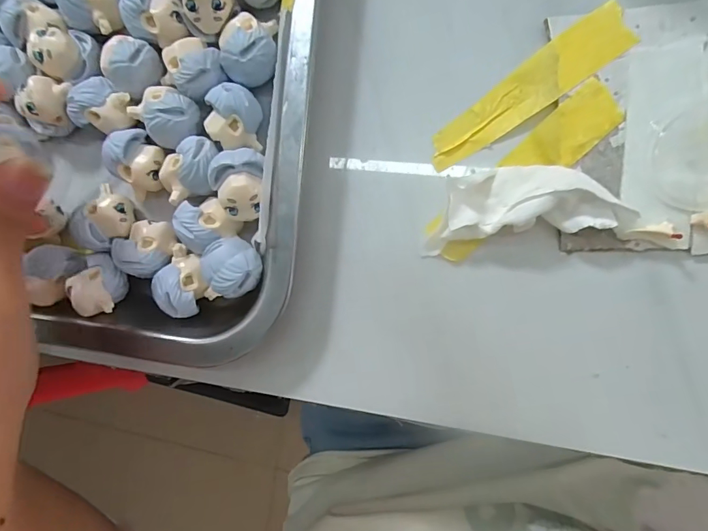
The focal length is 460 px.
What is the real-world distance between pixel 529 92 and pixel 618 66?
31mm

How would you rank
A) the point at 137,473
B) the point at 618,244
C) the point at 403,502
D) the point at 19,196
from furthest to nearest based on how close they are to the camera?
the point at 137,473 → the point at 403,502 → the point at 618,244 → the point at 19,196

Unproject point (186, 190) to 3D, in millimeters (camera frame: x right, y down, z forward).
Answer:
(-69, -31, 188)

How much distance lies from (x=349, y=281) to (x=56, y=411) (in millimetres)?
1082

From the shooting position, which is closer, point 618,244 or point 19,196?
point 19,196

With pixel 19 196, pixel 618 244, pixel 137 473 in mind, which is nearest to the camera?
pixel 19 196

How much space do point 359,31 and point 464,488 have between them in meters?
0.249

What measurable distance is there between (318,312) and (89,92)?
0.133m

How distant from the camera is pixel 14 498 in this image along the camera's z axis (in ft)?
0.499

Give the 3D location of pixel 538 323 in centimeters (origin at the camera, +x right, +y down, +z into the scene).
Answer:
(7.1, 2.3, 18.1)

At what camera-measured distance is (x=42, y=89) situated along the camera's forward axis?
190 mm

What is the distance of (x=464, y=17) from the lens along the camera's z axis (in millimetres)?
185

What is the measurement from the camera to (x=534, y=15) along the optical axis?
181 millimetres

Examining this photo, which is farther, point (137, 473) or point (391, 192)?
point (137, 473)

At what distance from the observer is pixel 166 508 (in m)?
1.192

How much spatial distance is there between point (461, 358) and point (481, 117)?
0.096 m

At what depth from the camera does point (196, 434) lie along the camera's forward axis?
1.241 meters

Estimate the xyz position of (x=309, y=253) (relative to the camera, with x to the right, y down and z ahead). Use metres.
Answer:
(-0.019, -0.005, 0.196)

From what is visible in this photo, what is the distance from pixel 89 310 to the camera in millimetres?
190

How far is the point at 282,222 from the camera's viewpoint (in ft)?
0.585

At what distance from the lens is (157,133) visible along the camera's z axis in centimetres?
18.7

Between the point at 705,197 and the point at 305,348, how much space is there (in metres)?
0.159
